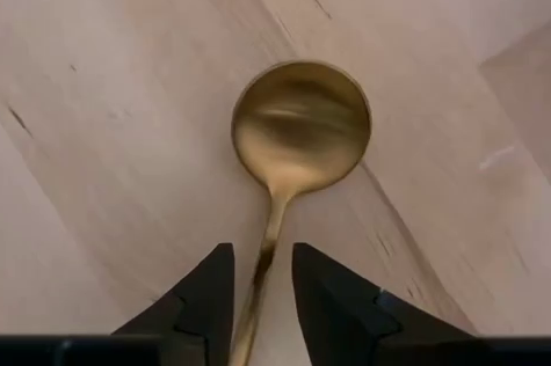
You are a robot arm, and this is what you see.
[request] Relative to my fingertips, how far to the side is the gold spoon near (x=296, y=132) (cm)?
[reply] Right: 0.7 centimeters.
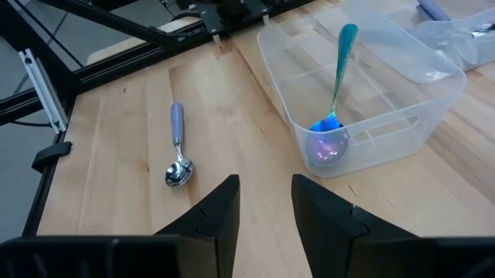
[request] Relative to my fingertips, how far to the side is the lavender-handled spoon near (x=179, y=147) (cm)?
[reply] Left: 9.8 centimeters.
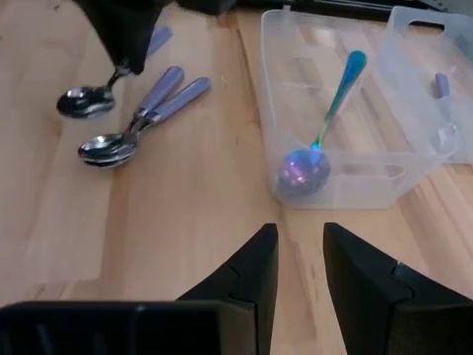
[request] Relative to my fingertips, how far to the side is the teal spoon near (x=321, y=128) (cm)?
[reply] Right: 3.9 centimeters.
